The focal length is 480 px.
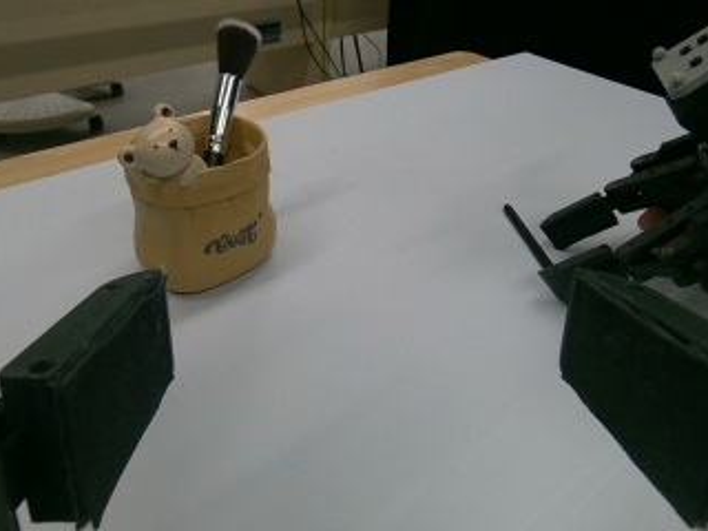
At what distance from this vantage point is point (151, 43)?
1330mm

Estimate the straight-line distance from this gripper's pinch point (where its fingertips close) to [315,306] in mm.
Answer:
163

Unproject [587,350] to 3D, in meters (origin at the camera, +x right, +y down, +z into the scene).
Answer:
(0.042, 0.015, 0.090)

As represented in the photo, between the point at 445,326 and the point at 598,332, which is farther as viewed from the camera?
the point at 445,326

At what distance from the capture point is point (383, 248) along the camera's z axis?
1.047 feet

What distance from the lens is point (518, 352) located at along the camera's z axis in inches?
10.17

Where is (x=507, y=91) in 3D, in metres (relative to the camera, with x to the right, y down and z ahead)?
(0.171, -0.194, 0.550)

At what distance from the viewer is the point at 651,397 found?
76mm

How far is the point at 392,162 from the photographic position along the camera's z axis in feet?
1.344

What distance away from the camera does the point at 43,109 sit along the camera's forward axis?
5.281ft

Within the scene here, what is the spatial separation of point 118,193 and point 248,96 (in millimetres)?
1882

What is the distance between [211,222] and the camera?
0.815 feet

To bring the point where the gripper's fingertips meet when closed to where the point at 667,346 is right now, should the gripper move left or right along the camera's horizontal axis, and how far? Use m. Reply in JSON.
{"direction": "right", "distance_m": 0.044}

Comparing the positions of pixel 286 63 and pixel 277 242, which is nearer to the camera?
pixel 277 242

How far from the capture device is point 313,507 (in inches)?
7.45

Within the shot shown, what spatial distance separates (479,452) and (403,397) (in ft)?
0.133

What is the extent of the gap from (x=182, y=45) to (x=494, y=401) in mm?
1481

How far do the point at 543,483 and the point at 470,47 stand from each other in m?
1.446

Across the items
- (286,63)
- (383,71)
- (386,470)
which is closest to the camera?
(386,470)

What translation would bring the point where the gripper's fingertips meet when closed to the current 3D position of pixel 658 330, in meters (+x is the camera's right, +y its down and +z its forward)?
(0.044, 0.002, -0.040)

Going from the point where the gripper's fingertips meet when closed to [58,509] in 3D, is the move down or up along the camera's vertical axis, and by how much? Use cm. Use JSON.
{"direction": "down", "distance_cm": 2.7}

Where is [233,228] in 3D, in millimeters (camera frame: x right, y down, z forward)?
(-66, -20, 259)

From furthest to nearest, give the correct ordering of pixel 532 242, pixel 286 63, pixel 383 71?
pixel 286 63
pixel 383 71
pixel 532 242

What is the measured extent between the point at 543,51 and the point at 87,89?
179.0 centimetres

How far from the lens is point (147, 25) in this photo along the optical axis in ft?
4.252

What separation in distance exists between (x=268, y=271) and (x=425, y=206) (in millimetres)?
133

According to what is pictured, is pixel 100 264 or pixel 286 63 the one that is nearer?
pixel 100 264
